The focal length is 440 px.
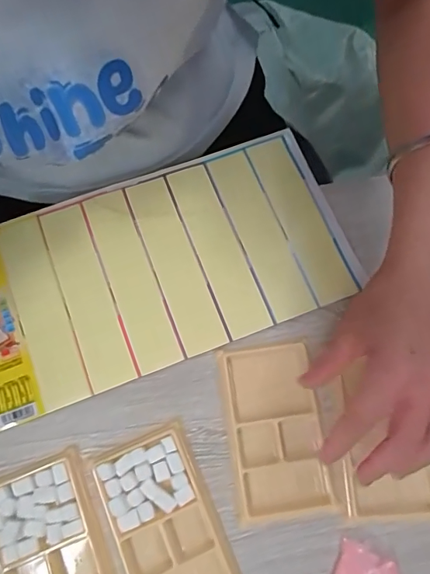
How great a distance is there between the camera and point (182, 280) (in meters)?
0.377

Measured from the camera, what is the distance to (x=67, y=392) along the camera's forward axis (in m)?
0.349

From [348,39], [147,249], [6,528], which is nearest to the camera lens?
[6,528]

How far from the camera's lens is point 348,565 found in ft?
1.022

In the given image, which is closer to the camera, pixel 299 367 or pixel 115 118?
pixel 115 118

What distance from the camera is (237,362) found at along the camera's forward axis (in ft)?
1.181

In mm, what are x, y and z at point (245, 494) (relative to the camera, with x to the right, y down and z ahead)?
(24, 159, 327)

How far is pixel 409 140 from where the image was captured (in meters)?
0.300

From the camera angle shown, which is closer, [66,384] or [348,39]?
[66,384]

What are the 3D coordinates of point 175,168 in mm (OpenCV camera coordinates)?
(-38, -112, 421)

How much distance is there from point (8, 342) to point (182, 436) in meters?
0.164

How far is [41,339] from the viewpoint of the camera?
1.201 ft

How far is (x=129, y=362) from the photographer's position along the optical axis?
0.358 meters

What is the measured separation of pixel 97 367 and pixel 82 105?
0.197m

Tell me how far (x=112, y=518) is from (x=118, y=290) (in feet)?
0.584

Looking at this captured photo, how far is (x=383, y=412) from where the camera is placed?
0.260 metres

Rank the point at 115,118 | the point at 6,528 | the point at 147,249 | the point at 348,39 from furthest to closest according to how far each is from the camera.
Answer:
the point at 348,39 → the point at 147,249 → the point at 6,528 → the point at 115,118

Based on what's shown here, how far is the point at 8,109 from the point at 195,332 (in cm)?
20.2

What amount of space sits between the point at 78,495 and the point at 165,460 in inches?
2.72

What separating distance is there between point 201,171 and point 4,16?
0.209 m

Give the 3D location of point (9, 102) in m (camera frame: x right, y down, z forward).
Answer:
(-0.110, -0.099, 0.242)

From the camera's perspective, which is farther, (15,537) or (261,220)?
(261,220)

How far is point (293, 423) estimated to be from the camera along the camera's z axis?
0.338 metres
